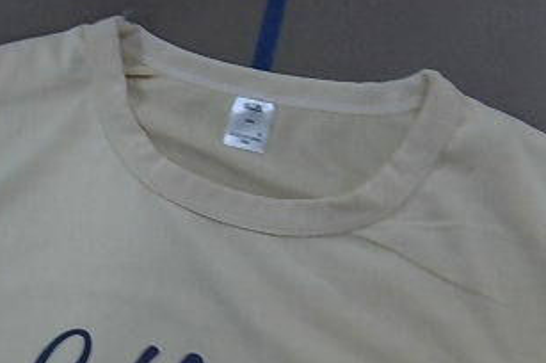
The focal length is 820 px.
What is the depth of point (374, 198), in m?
0.393
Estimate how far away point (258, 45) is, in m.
0.422
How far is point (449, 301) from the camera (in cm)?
37.6
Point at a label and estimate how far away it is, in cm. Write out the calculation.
Pixel: (249, 116)
Edge pixels: (243, 148), (256, 100)
Size in the image = √((256 − 243)² + (148 − 100)²) = 50 px
Physical size ≈ 2.5 cm
Depth = focal length × physical size / size in the image = 820 × 2.5 / 50 = 41.0 cm
